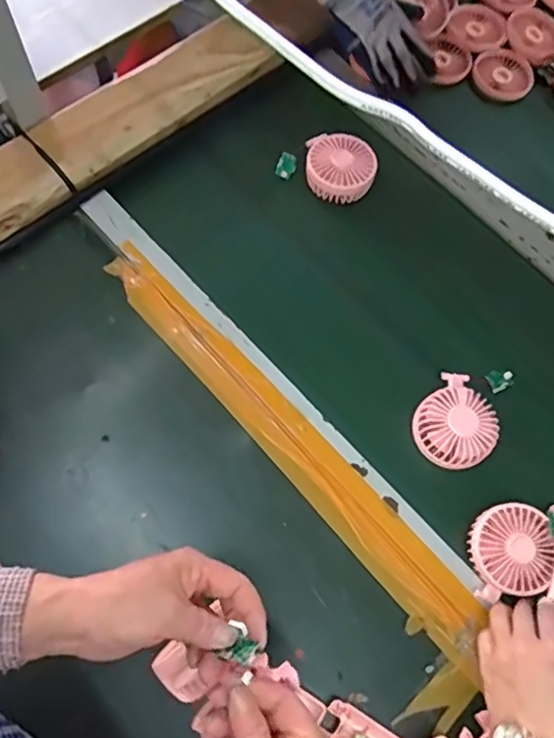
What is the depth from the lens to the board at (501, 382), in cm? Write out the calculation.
Opposite edges: (484, 379), (513, 379)
True span parallel to the image plane ≈ 3.4 cm
Span in pixels = 513 - 484 = 29 px
Focal length ≈ 590 px
Distance from the camera = focal length * true span / span in pixels = 590 * 3.4 / 29 = 69.2 cm
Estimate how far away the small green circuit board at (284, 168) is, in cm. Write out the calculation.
Opposite edges: (291, 153), (282, 179)
True span parallel to the image plane ≈ 3.7 cm
Span in pixels = sqrt((291 - 282)^2 + (179 - 153)^2) = 28 px
Distance from the camera = focal length * true span / span in pixels = 590 * 3.7 / 28 = 78.0 cm
